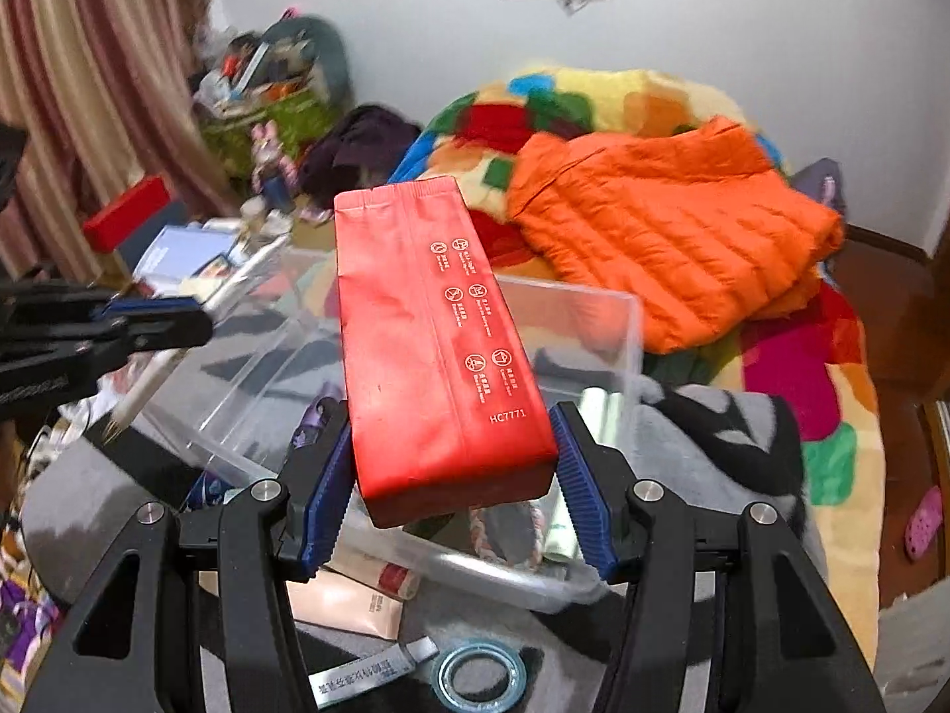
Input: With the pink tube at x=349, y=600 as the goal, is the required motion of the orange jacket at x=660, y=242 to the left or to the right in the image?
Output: Left.
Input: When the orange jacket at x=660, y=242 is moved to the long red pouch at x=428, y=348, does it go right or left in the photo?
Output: Left.
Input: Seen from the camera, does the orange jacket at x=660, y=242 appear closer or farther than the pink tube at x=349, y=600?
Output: Farther.
